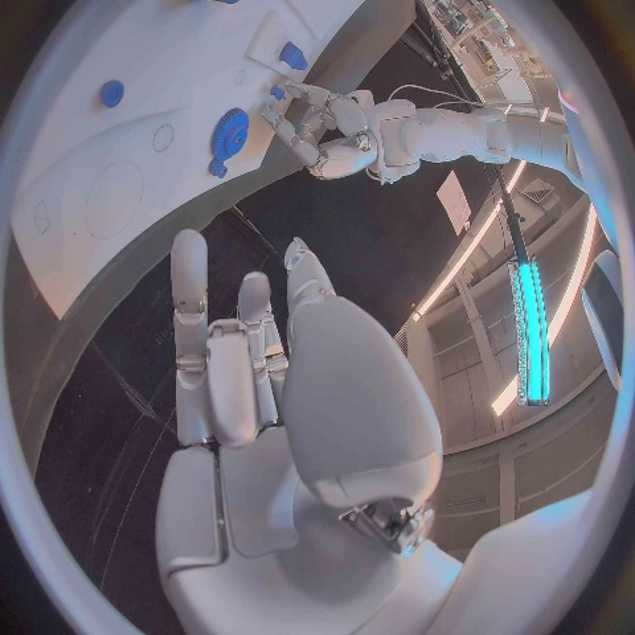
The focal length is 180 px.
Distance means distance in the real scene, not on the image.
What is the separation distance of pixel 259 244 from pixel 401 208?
82.9 centimetres

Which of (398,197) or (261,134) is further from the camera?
(398,197)

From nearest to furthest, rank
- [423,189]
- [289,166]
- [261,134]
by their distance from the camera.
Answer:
[261,134]
[289,166]
[423,189]

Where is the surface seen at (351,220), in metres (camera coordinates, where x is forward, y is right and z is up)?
(0.926, 0.225, 0.431)

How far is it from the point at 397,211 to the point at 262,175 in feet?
2.747

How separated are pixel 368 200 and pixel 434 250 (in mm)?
515

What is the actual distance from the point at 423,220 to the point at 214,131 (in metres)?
1.142

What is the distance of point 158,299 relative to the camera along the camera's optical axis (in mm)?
537

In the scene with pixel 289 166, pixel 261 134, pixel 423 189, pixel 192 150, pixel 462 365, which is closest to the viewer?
pixel 192 150

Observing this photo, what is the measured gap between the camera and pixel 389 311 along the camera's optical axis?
109.7 centimetres

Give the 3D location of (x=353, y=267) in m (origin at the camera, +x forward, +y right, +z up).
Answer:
(1.016, 0.253, 0.229)

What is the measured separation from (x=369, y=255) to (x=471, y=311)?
219.0cm

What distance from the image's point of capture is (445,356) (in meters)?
2.451

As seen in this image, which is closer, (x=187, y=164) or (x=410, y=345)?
(x=187, y=164)

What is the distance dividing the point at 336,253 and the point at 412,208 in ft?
1.696

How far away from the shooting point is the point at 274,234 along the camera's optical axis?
95.7 centimetres

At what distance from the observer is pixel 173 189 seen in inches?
6.09

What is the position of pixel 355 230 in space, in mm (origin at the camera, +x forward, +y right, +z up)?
(946, 250, 388)

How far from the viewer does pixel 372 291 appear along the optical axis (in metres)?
1.058

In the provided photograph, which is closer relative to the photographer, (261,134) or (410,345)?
(261,134)

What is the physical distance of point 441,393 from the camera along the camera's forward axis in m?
2.268

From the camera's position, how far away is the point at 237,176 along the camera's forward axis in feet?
0.905

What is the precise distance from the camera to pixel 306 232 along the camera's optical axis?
95.3 centimetres
